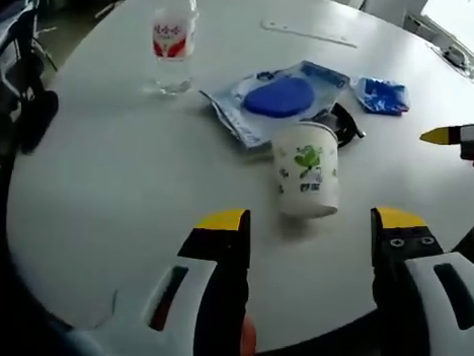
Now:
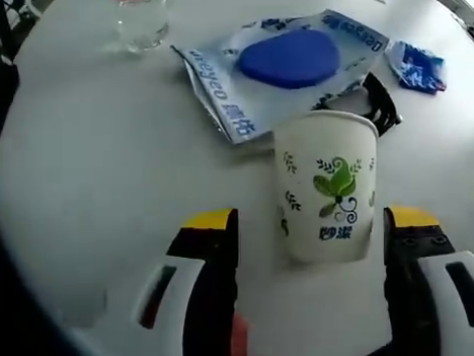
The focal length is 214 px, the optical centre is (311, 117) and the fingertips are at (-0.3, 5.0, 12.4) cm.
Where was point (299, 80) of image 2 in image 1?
[285, 111]
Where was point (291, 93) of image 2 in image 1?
[280, 120]
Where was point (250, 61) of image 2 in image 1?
[251, 102]
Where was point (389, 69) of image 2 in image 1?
[355, 100]
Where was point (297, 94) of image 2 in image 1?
[284, 120]
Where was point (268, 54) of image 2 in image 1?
[263, 96]
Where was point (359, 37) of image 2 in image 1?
[327, 79]
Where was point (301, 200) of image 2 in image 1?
[288, 170]
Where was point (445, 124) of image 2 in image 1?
[405, 136]
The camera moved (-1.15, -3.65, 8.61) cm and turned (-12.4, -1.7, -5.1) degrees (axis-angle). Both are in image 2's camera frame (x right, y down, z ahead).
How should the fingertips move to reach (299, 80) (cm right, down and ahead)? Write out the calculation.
In image 1: (285, 111)
Lens distortion: small
Corrected for the turn = (285, 111) rotated by (12.4, 1.7, 5.1) degrees = (293, 62)
Parallax in y = 62 - 80 = -18 px
Pixels from centre = 62 - 117 = -55 px
Depth = (focal length * move down - pixels from centre * move ahead) / parallax = (214 * (-3.65) - (-55) * 8.61) / (-18) = (-781.1 - (-473.55)) / (-18) = -307.55 / (-18) = 17.1 cm
Right of the camera = (x - centre x) * depth / focal length = (299 - 311) * 17.1 / 214 = -1.0 cm
Down from the camera = (y - centre y) * depth / focal length = (80 - 117) * 17.1 / 214 = -3.0 cm
Offset = (right, down, depth) - fingertips = (-1.0, -3.0, 17.1) - (-0.3, 5.0, 12.4) = (-0.7, -8.0, 4.7) cm
Would the fingertips close on that exact spot? no
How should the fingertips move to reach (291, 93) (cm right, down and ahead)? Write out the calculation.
In image 1: (280, 120)
Lens distortion: small
Corrected for the turn = (280, 120) rotated by (12.4, 1.7, 5.1) degrees = (288, 71)
Parallax in y = 71 - 93 = -22 px
Pixels from centre = 71 - 117 = -46 px
Depth = (focal length * move down - pixels from centre * move ahead) / parallax = (214 * (-3.65) - (-46) * 8.61) / (-22) = (-781.1 - (-396.06)) / (-22) = -385.04 / (-22) = 17.5 cm
Right of the camera = (x - centre x) * depth / focal length = (291 - 311) * 17.5 / 214 = -1.6 cm
Down from the camera = (y - centre y) * depth / focal length = (93 - 117) * 17.5 / 214 = -2.0 cm
Offset = (right, down, depth) - fingertips = (-1.6, -2.0, 17.5) - (-0.3, 5.0, 12.4) = (-1.3, -7.0, 5.1) cm
Would the fingertips close on that exact spot? no
